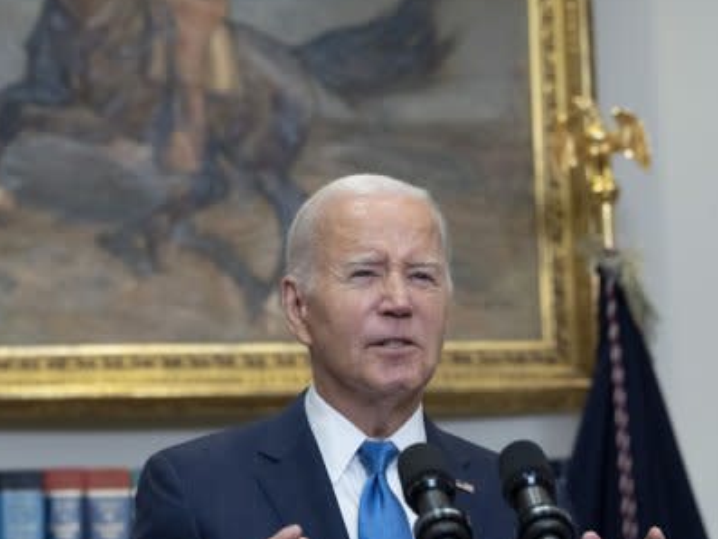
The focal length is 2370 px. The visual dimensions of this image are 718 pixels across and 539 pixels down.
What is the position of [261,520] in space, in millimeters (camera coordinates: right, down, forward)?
(-147, 378, 3580)

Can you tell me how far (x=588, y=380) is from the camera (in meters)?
7.01

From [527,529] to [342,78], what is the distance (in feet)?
13.7

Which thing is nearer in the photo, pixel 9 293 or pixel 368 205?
pixel 368 205

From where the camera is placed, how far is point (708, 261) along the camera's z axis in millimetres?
7217

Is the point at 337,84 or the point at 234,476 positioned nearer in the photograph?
the point at 234,476

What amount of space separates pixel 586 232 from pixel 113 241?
1408 millimetres

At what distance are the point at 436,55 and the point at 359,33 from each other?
247 millimetres

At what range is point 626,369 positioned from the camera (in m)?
6.84

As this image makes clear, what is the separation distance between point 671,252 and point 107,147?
68.0 inches

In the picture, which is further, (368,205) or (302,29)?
(302,29)

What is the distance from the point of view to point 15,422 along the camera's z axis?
6.80m

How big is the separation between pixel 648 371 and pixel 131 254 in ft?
5.05

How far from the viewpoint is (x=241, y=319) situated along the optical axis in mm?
6978

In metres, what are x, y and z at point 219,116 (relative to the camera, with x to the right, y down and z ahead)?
(-0.42, -0.46, 7.05)

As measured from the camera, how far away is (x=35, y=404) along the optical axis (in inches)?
266

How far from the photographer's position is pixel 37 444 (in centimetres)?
683

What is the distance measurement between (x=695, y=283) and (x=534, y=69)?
806 millimetres

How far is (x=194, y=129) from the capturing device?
23.1 ft

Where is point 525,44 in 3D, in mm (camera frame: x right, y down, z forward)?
(506, -686, 7231)

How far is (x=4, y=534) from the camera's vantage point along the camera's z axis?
6566mm
